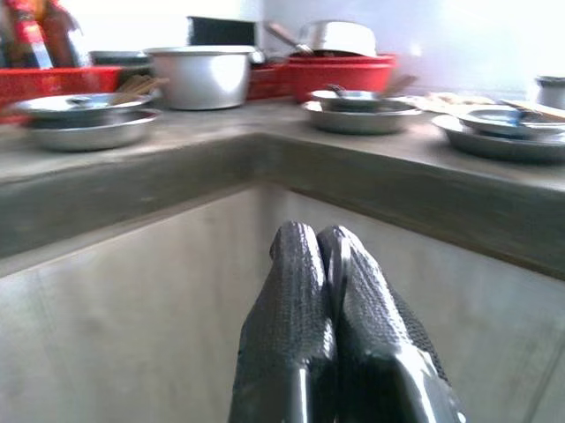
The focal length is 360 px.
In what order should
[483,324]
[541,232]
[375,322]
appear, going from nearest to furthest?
[375,322] < [541,232] < [483,324]

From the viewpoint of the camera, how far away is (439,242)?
1.382ft

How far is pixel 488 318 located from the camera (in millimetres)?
412

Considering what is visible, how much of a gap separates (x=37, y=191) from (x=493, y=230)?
0.45 m

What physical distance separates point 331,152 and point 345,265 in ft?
1.33

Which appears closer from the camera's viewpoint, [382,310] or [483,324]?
[382,310]

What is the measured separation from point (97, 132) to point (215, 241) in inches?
8.27

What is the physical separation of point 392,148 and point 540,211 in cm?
17.3

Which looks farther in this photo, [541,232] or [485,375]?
[485,375]

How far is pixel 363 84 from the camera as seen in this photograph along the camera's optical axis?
0.77 metres

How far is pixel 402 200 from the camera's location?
423 millimetres

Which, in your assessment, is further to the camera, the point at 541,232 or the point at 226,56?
the point at 226,56

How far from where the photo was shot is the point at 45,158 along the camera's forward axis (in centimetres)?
38.0

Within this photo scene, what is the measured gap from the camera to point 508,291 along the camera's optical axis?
0.39 metres

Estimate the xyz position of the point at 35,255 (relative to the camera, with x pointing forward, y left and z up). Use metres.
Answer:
(0.350, 0.241, -0.047)

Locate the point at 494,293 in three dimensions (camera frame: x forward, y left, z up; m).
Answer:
(0.397, -0.237, -0.096)

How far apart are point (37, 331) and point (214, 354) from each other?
282 mm

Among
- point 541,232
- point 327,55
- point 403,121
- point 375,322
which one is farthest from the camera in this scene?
point 327,55

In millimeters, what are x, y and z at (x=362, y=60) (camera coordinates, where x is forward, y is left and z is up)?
(737, -166, 303)

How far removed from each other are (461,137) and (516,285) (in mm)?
174

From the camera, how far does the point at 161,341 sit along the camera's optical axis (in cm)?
49.6

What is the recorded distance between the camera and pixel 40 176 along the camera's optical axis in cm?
33.6

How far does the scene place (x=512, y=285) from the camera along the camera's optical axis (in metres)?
0.38
